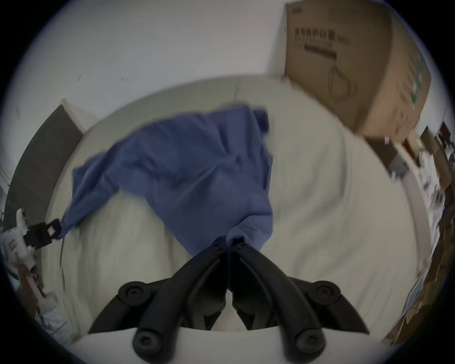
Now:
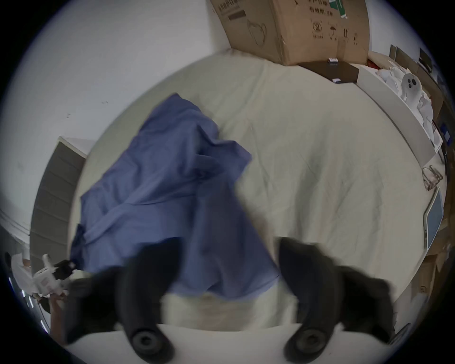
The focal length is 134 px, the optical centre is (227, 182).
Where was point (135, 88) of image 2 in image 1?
[165, 73]
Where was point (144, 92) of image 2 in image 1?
[173, 82]
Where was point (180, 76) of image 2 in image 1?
[231, 85]
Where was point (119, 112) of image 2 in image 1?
[135, 94]
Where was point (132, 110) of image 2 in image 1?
[156, 100]
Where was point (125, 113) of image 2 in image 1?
[144, 99]
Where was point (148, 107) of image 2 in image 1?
[185, 110]
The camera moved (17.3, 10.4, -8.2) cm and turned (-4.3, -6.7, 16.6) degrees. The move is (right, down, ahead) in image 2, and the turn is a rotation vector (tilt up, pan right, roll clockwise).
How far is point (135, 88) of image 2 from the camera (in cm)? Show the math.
Match in image 1: (165, 73)
Lens distortion: too large to triangulate
Estimated depth ≈ 61.9 cm
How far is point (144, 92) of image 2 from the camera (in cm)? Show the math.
Match in image 1: (173, 82)
Lens distortion: too large to triangulate
Estimated depth ≈ 64.4 cm
